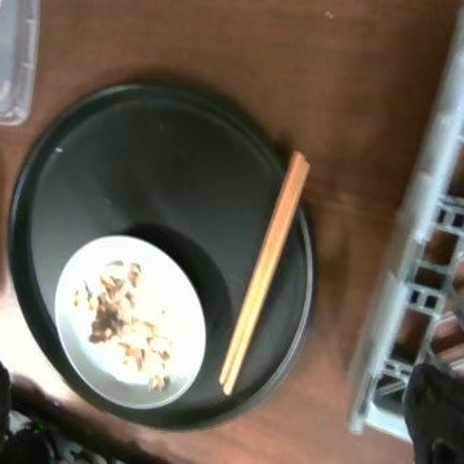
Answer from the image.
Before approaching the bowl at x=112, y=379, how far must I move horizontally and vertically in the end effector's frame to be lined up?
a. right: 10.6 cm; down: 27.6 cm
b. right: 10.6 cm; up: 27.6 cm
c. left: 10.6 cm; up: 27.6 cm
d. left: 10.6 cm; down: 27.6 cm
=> d.
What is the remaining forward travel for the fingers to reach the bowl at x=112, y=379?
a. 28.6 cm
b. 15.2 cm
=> a.
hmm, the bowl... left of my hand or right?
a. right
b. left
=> b.
